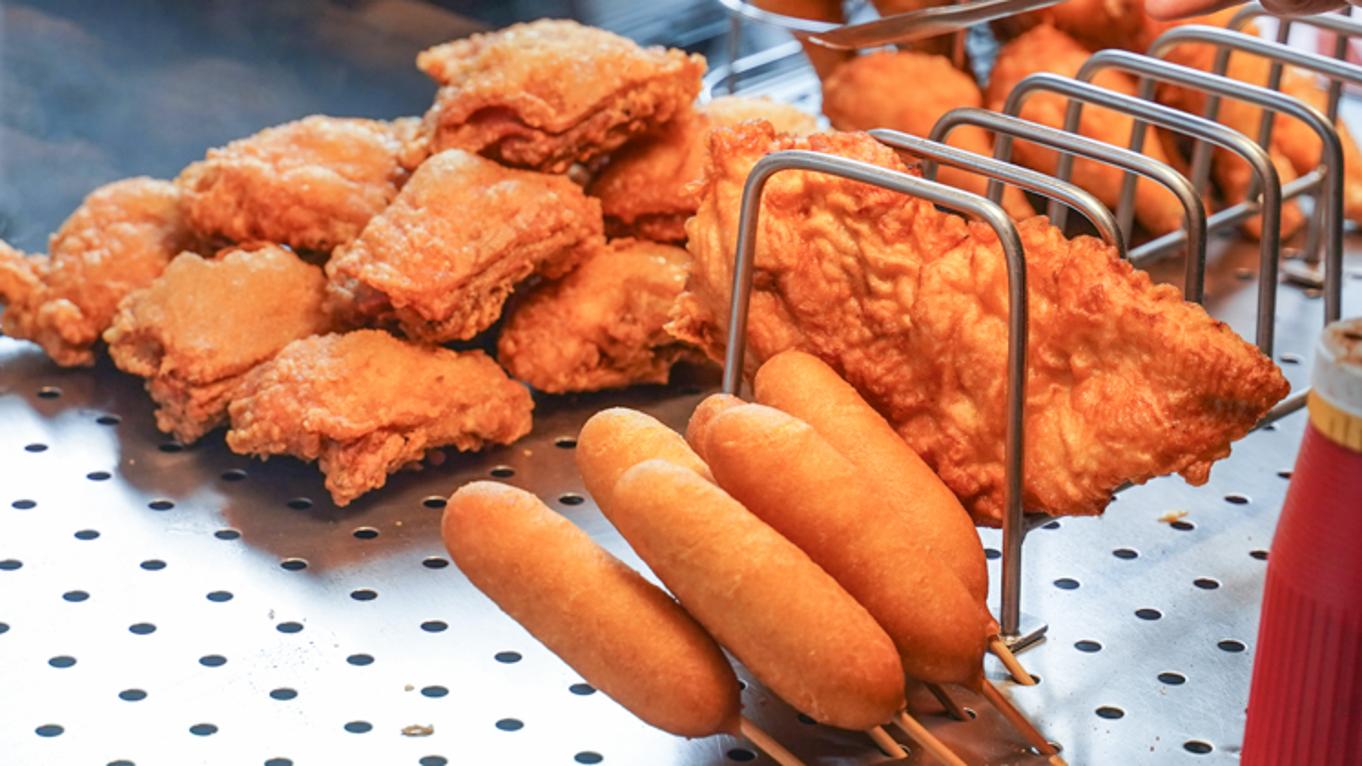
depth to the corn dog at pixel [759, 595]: 26.8 in.
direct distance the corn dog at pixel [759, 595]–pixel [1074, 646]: 6.5 in.
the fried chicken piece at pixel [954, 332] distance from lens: 30.9 in.
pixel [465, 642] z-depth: 31.7 in.
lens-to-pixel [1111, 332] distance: 30.2 in.
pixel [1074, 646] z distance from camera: 31.8 in.
